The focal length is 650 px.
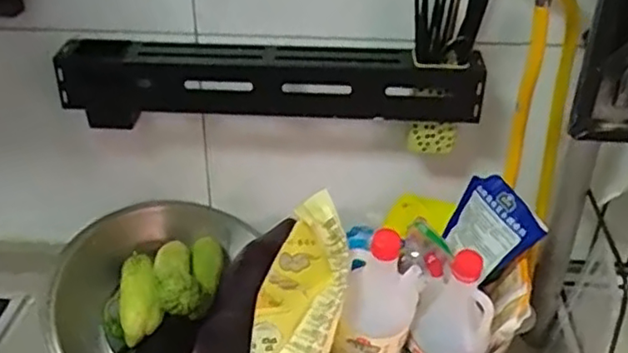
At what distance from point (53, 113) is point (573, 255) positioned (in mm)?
667

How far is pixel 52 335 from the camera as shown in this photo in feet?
2.387

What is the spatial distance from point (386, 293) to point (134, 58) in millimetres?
381

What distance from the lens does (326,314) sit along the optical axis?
65.2cm

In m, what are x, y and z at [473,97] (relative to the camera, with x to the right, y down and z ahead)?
(0.186, -0.092, 0.758)

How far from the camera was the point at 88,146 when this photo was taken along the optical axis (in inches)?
32.71

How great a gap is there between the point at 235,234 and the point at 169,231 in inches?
3.49

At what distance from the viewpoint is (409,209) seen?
858mm

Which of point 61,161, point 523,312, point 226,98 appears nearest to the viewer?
point 523,312

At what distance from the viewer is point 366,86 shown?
0.758 m

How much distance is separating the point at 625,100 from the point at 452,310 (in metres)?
0.458

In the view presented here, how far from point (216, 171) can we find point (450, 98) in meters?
0.321

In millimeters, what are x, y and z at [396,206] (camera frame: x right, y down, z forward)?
(109, 40, 854)

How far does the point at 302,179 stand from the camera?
87.1 centimetres

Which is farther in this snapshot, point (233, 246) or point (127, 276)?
point (233, 246)

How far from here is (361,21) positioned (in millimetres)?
1251

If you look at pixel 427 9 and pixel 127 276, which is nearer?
pixel 427 9

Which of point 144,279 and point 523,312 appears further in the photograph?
point 144,279

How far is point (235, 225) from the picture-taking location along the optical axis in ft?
2.899

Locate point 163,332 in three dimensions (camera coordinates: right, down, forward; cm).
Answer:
(-17.6, 18.3, 76.0)

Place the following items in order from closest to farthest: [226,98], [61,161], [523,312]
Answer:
[523,312] < [226,98] < [61,161]

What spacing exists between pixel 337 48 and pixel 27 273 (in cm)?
57.2

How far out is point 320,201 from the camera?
0.678 m
